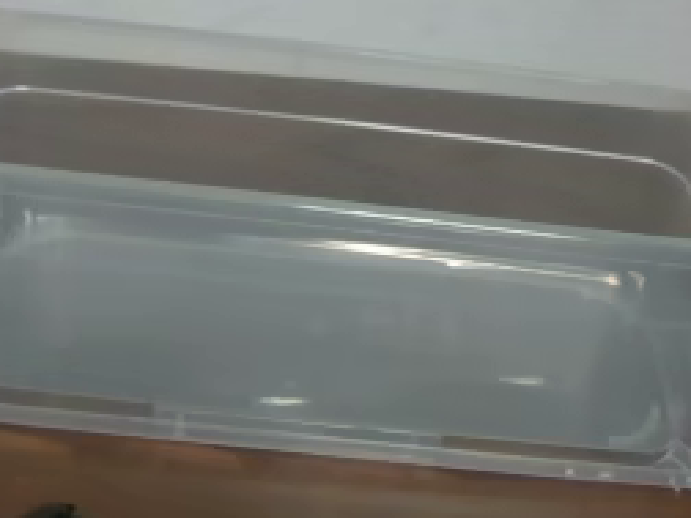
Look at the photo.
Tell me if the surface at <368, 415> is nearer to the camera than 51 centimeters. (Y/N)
Y.
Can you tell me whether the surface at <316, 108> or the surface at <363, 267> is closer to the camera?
The surface at <363, 267> is the nearer one.
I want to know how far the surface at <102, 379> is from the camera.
32.8 centimeters from the camera.
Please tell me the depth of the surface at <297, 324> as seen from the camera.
About 30.2 centimeters from the camera.
